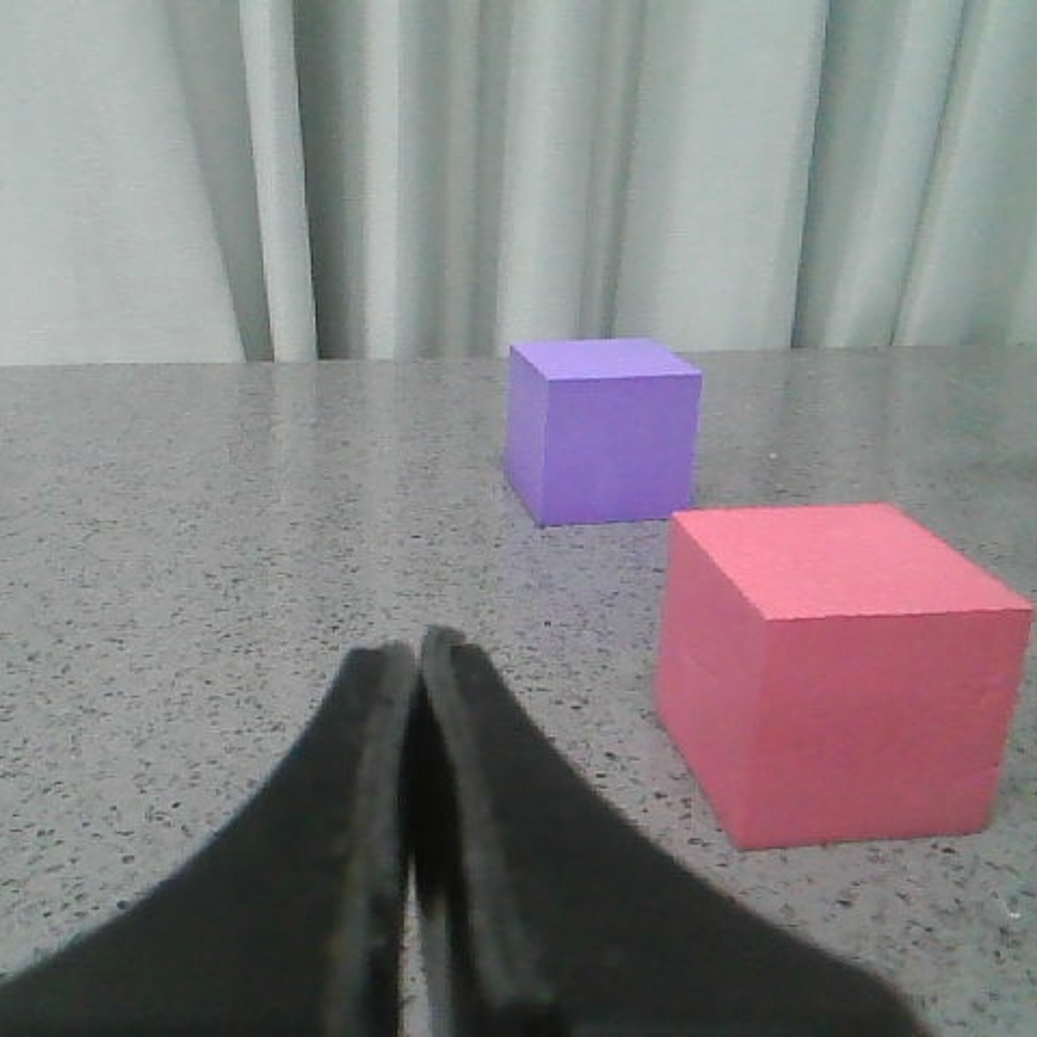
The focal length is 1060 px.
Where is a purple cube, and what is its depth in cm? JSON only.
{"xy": [603, 428], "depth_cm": 40.6}
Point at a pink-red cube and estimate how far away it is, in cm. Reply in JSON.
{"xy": [830, 670], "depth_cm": 23.2}
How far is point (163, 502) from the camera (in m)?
0.438
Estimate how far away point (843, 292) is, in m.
0.686
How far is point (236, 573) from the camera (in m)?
0.377
